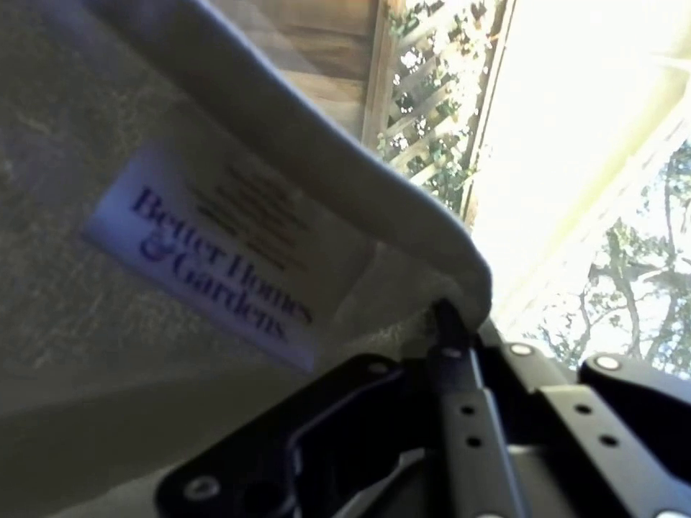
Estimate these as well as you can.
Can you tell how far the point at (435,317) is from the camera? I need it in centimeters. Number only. 15
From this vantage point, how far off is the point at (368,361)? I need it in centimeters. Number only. 12
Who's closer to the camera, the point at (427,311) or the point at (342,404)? point at (342,404)
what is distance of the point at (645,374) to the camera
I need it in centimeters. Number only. 11
